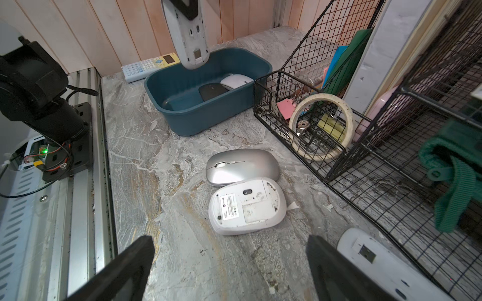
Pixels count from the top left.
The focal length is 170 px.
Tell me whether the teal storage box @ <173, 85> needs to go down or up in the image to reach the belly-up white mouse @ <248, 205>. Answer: down
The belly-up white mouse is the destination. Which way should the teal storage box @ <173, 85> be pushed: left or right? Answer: right
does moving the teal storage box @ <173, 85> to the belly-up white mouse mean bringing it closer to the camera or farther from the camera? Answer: closer
